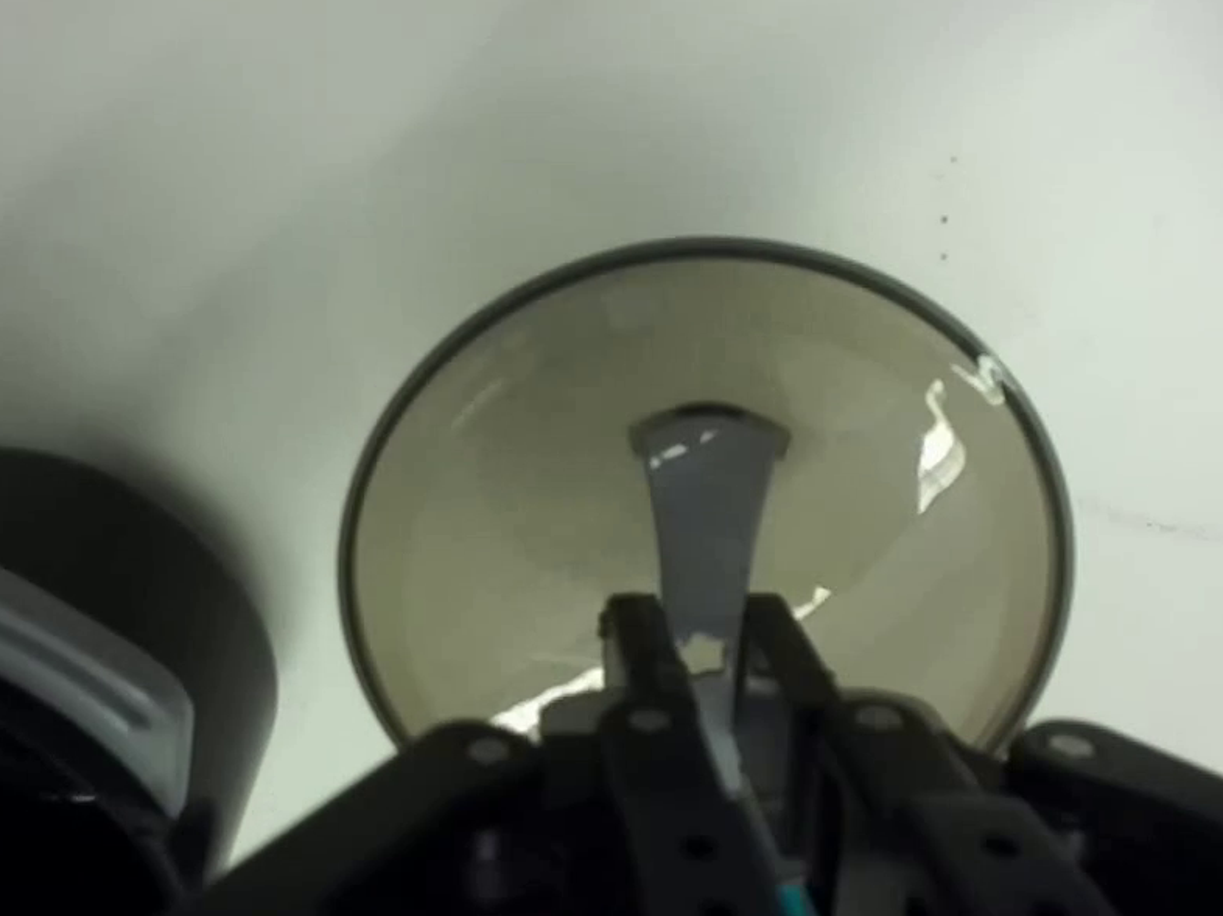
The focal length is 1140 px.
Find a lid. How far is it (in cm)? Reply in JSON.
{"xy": [915, 526], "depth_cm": 16.6}
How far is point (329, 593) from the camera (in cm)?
26.9
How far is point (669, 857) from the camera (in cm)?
9.6
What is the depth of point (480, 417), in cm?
16.6
